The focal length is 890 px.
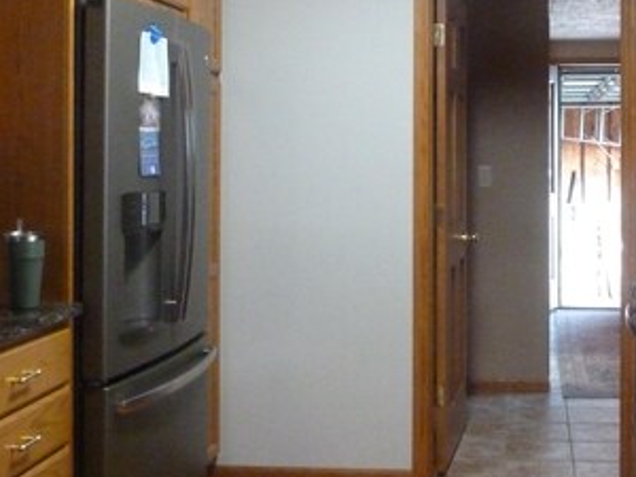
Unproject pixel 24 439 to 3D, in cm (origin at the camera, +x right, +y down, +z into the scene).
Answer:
(-66, 45, 223)

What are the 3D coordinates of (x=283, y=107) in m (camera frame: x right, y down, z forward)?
(-0.13, -0.50, 3.41)

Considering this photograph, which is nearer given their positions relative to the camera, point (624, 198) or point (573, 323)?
point (624, 198)

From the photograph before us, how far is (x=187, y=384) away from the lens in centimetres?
285

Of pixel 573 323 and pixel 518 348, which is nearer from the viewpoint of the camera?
pixel 518 348

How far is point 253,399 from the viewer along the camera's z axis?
3.53m

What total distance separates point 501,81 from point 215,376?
2177 millimetres

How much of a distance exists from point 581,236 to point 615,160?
66 centimetres

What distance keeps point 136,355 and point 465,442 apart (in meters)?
1.82

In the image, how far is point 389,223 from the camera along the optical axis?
3.36 meters

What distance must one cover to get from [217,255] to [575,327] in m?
3.65

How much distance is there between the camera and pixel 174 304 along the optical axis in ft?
8.97

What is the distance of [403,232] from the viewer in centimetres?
336

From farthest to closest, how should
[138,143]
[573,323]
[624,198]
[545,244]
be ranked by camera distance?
1. [573,323]
2. [545,244]
3. [624,198]
4. [138,143]

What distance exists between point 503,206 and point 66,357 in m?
2.83

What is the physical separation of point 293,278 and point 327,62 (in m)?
0.83

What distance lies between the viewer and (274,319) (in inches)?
137

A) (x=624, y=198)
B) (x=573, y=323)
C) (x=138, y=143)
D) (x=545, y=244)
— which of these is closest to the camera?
(x=138, y=143)

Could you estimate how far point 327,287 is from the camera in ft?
11.3

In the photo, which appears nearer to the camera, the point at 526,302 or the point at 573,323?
the point at 526,302

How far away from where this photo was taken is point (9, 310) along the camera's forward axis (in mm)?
2353

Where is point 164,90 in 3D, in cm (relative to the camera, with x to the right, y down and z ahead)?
(-43, -43, 263)

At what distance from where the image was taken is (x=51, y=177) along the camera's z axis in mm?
2417
